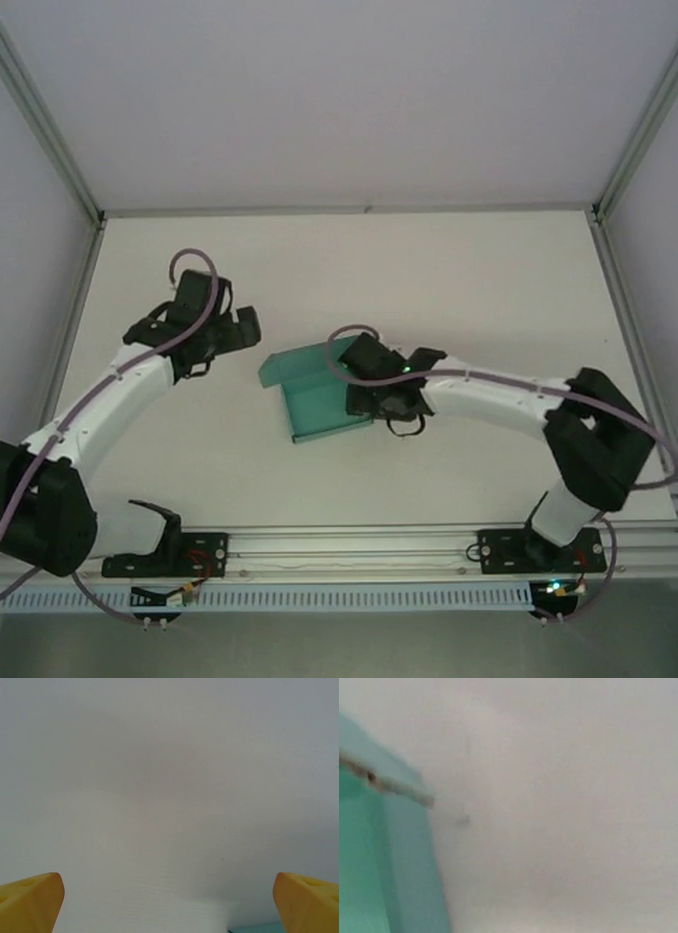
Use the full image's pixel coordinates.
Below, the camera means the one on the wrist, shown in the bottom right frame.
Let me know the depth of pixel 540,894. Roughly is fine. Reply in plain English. Around 17 cm.
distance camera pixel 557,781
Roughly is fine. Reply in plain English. Close to 18 cm.
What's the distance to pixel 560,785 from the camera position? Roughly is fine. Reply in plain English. Looks like 18 cm.
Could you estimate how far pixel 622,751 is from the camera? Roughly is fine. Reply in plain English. That's 18 cm.
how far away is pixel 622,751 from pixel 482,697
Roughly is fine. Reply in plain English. ~6 cm
